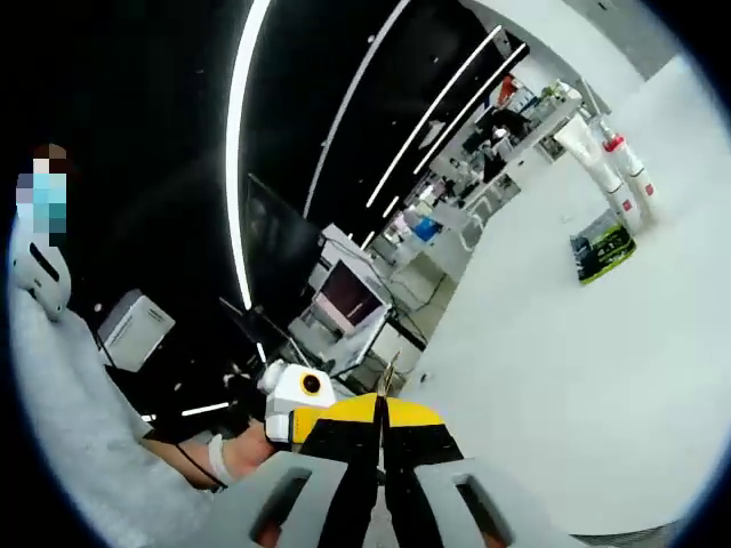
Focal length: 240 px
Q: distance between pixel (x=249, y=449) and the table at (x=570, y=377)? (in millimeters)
They're about 360 mm apart.
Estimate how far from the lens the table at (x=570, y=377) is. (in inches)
Looks like 7.7 in.
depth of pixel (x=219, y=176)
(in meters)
Estimated at 1.838 m.
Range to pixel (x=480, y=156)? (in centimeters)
It's 431.4 cm away.
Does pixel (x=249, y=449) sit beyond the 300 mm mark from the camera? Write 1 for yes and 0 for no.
0
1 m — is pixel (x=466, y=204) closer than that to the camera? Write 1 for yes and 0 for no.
0
